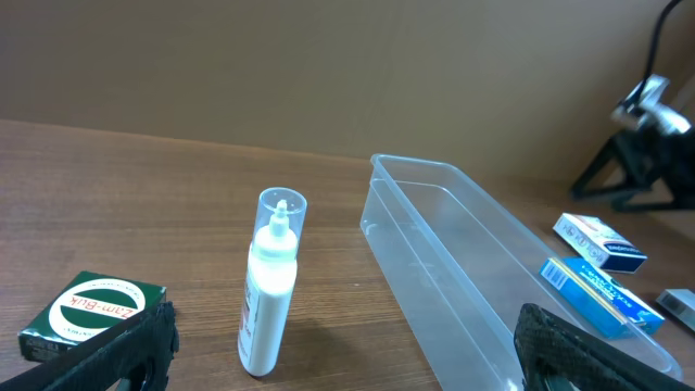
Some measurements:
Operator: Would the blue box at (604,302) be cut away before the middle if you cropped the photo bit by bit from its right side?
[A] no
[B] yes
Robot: [B]
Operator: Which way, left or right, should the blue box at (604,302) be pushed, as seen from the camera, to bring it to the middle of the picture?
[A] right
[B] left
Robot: [B]
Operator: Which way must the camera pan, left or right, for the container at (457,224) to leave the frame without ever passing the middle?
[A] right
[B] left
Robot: [B]
